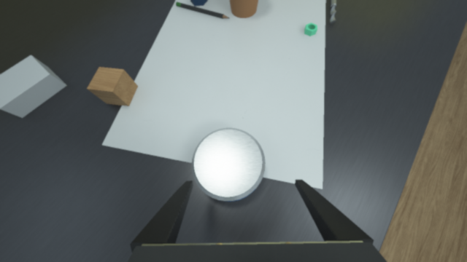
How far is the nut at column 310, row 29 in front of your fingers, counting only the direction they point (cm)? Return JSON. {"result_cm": 21.1}
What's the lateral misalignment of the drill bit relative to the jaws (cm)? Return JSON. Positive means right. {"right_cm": 17.9}
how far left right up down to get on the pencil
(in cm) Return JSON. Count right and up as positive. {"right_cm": -6.9, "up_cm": 21.0}
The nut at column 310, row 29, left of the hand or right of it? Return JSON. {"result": "right"}
